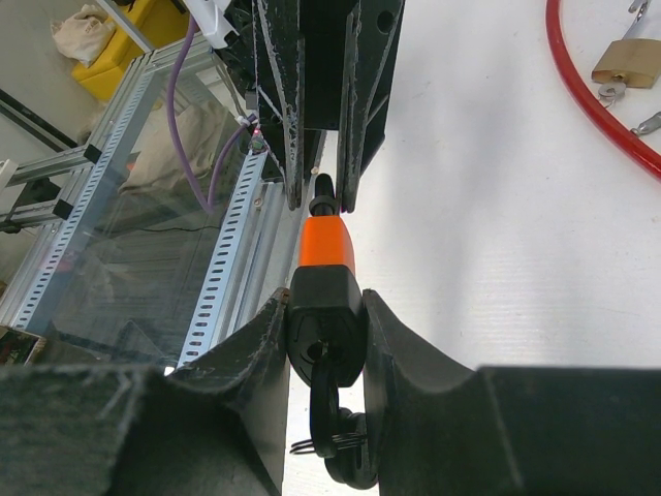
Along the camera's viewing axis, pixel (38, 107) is 222.5 cm out.
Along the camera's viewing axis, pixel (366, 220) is 41.1 cm out.
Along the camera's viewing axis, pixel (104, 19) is 229.5 cm out.
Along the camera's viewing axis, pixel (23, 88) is 215.9 cm out.
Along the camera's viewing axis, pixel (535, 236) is 32.9 cm out.
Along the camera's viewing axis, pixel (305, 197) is 47.2 cm out.
